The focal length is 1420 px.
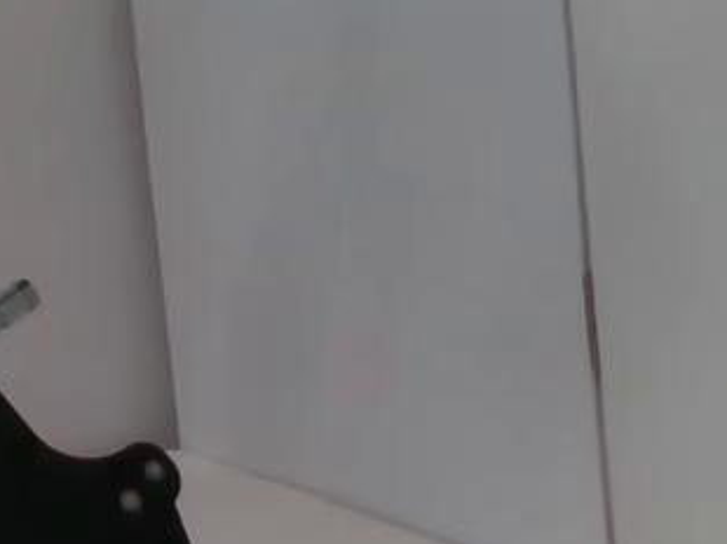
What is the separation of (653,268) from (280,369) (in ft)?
0.985

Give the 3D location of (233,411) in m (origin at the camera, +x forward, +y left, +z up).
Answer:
(0.899, 0.082, -0.088)

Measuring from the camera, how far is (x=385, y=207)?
2.423 feet

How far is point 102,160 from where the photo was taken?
36.23 inches

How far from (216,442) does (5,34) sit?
11.53 inches

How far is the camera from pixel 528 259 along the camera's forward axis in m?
0.663

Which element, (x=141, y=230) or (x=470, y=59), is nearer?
(x=470, y=59)

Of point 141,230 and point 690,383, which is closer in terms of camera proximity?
point 690,383

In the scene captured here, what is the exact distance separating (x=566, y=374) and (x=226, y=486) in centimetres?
28.7

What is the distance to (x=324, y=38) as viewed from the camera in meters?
0.751

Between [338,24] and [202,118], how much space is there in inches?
6.07

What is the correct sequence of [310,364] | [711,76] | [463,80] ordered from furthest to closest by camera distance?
[310,364] → [463,80] → [711,76]

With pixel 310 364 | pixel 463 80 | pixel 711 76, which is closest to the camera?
pixel 711 76

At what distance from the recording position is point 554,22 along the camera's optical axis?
62.1 cm

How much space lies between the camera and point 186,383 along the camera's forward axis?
36.97 inches

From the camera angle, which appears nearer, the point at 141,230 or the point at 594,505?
the point at 594,505

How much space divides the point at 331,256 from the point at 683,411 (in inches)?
9.44

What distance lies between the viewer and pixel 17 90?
88.1cm

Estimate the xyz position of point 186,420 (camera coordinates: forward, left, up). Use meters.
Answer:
(0.948, 0.118, -0.099)

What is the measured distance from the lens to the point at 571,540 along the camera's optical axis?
68.0 cm

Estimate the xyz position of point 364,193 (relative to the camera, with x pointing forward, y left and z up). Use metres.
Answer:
(0.750, -0.001, 0.042)

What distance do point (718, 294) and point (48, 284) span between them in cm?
47.6

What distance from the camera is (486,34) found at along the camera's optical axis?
655mm
